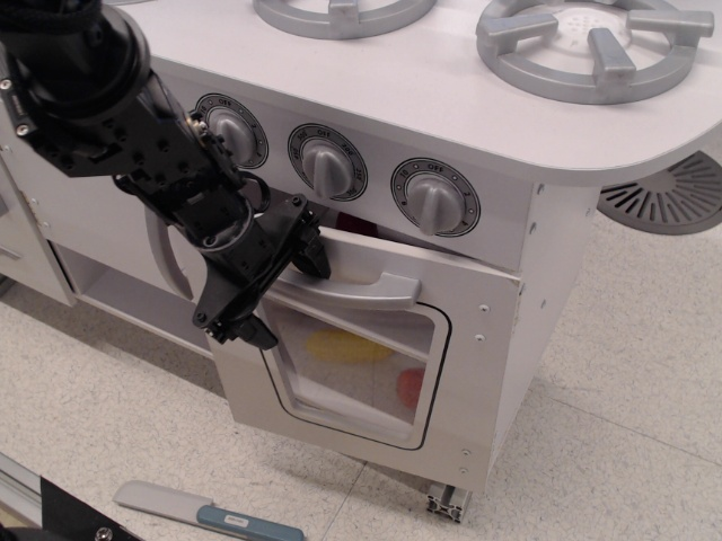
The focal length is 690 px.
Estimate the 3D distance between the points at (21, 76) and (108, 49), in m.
0.031
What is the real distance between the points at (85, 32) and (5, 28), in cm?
2.7
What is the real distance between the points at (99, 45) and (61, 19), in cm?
2.5
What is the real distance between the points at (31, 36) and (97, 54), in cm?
3.2
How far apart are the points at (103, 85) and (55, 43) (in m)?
0.026
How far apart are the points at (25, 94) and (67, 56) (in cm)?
3.0
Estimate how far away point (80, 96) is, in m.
0.242
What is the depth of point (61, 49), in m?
0.223
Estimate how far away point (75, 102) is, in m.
0.242
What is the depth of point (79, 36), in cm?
23.3
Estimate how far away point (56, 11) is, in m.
0.219
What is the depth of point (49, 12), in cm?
21.7
